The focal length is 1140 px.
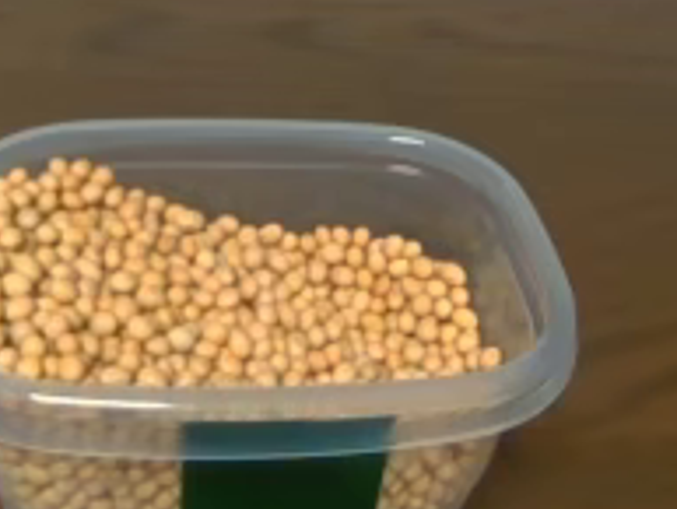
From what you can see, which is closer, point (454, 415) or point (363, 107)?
point (454, 415)

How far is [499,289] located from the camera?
310 mm

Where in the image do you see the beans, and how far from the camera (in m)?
(219, 289), 0.303 m

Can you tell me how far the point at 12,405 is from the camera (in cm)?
24.0

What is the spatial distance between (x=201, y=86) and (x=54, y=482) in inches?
10.41

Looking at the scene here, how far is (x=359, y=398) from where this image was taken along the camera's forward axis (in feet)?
0.820

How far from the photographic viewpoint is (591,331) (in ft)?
1.277

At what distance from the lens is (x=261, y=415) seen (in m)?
0.243

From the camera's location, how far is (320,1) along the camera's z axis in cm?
57.9

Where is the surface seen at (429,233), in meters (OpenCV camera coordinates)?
(0.027, -0.007, 0.339)

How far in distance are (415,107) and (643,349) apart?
0.165m

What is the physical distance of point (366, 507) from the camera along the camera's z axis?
0.913 feet

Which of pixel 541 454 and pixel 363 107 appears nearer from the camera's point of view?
pixel 541 454

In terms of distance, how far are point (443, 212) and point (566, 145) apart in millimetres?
171

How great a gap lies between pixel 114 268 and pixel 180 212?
0.119ft

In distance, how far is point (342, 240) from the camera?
33.7 cm

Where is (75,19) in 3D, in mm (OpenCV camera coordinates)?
(-126, -113, 537)
